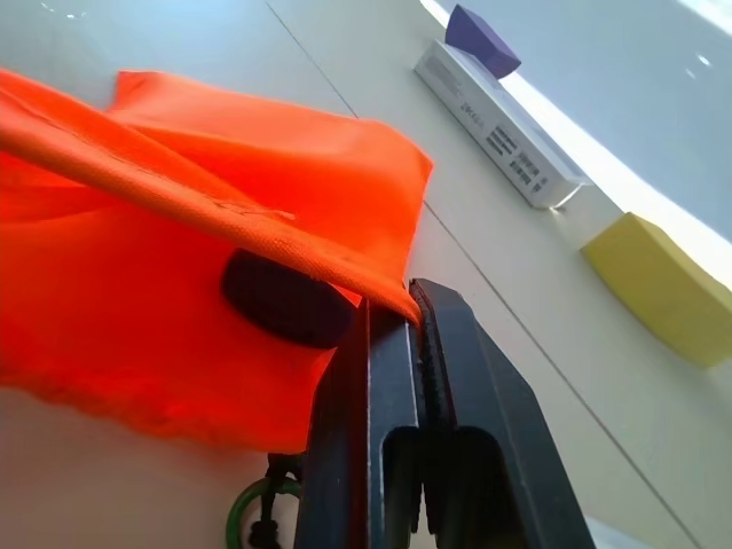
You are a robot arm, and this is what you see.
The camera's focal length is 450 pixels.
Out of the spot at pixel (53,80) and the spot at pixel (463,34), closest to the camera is the spot at pixel (53,80).
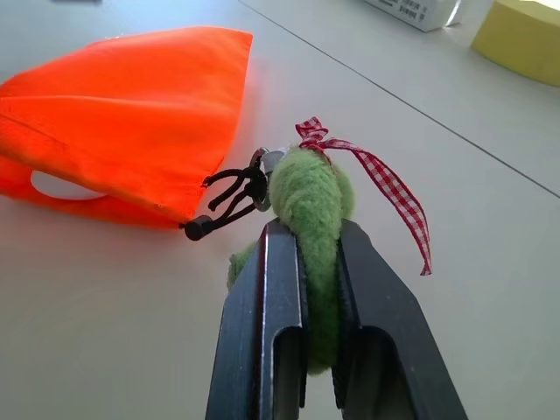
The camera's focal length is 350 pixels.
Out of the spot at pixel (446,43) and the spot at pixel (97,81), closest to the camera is the spot at pixel (97,81).
